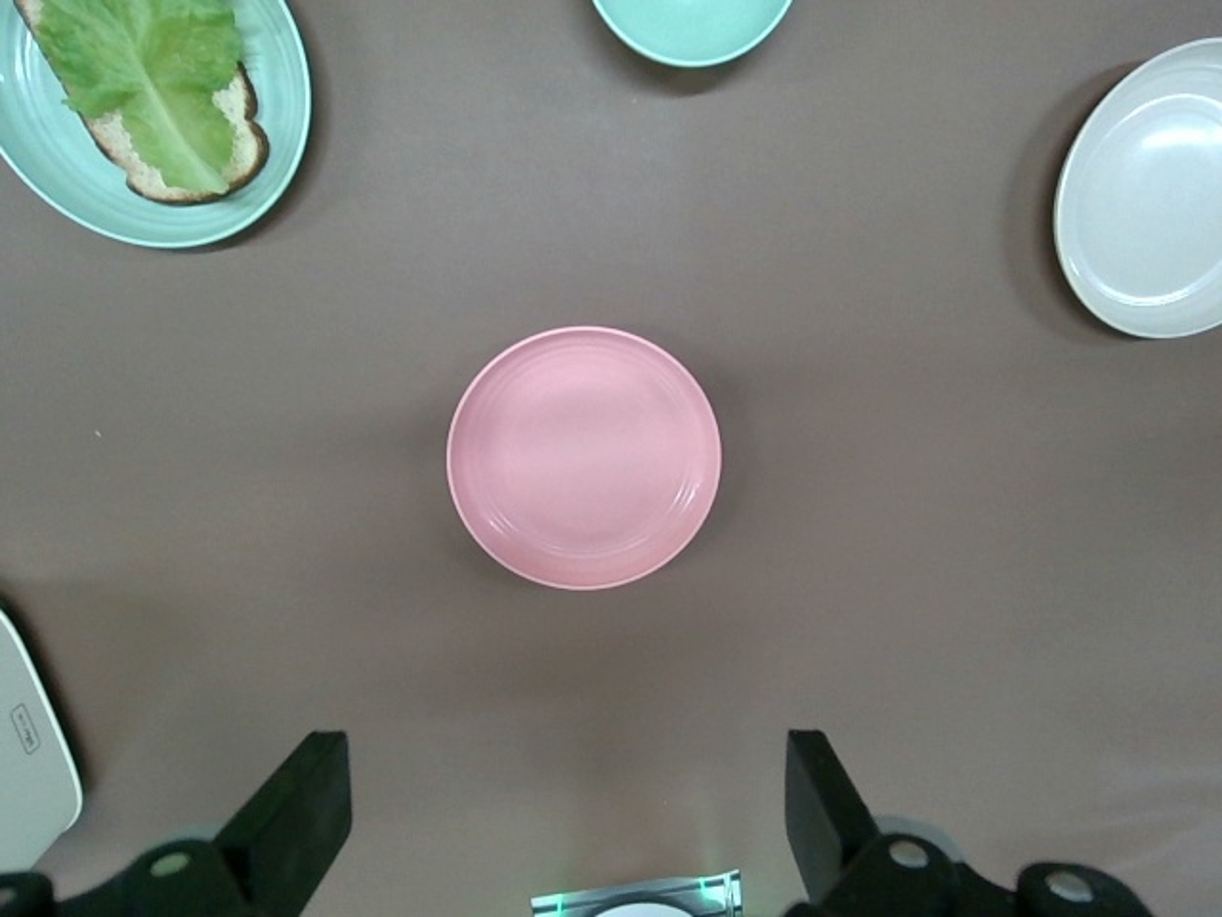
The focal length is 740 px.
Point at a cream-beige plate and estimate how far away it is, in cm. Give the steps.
Pixel: (1150, 191)
Opposite edges: (1137, 69), (1137, 335)
Span in pixels = 335 − 69 = 266 px
Real span ≈ 17.9 cm
Depth = focal length × real span / span in pixels = 740 × 17.9 / 266 = 49.8 cm
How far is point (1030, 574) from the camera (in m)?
0.613
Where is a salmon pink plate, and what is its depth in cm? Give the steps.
Pixel: (587, 457)
Opposite edges: (447, 458), (720, 458)
Span in pixels = 720 − 447 = 273 px
Real span ≈ 19.8 cm
Depth = focal length × real span / span in pixels = 740 × 19.8 / 273 = 53.7 cm
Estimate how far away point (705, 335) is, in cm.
53.8
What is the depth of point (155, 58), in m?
0.435
